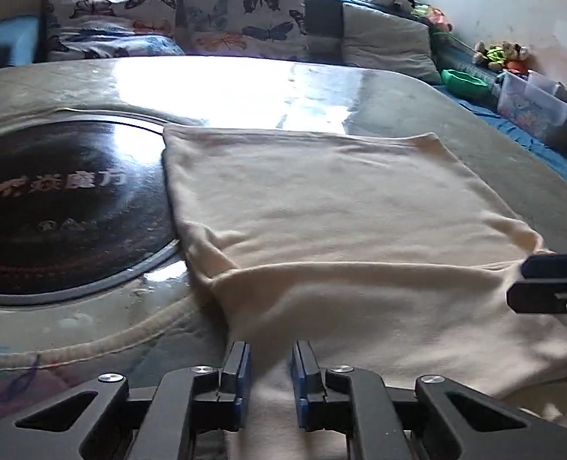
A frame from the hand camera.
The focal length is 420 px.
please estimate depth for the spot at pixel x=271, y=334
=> Somewhere near 177 millimeters.
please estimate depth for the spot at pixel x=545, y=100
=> Somewhere near 1713 millimeters.
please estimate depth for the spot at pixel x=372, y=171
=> Somewhere near 354 millimeters.
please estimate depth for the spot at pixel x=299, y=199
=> Somewhere near 295 millimeters.
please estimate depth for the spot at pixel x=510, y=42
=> Somewhere near 2085 millimeters.
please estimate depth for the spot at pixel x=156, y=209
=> Somewhere near 272 millimeters.
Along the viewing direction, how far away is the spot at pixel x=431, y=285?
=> Close to 221 millimeters.
